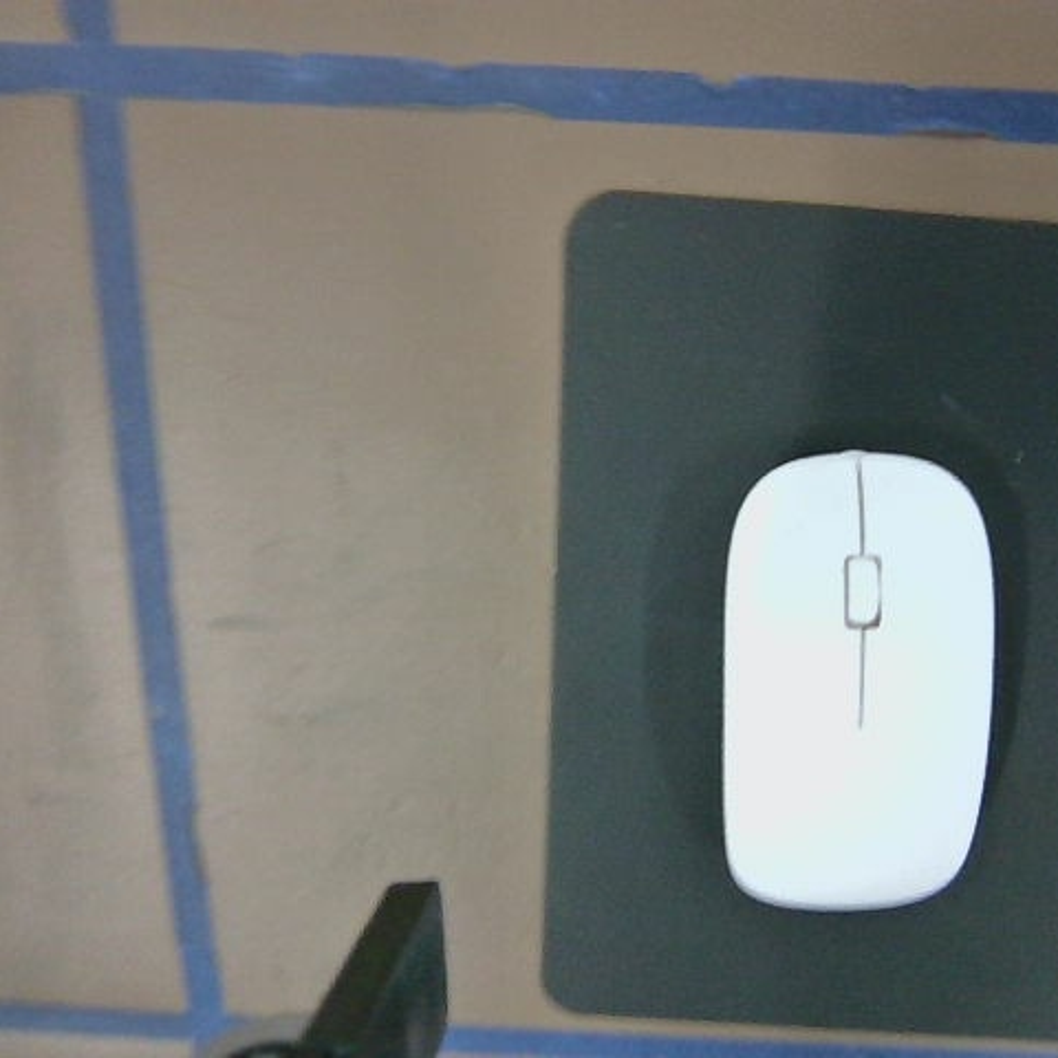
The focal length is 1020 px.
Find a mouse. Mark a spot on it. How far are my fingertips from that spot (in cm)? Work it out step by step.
Where the fingertips would meet: at (748, 900), depth ≈ 16.0 cm
Mouse: at (860, 583), depth ≈ 21.8 cm
Forward = object depth - fingertip depth = 21.8 - 16.0 = 5.8 cm
Right of the fingertips ≈ 2.8 cm
Down from the fingertips ≈ -4.7 cm
Distance = √(forward² + right² + down²) = √(5.8² + 2.8² + (-4.7)²) = 8.0 cm
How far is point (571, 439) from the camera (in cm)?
23.2
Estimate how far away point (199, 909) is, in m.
0.27
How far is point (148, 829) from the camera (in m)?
0.26
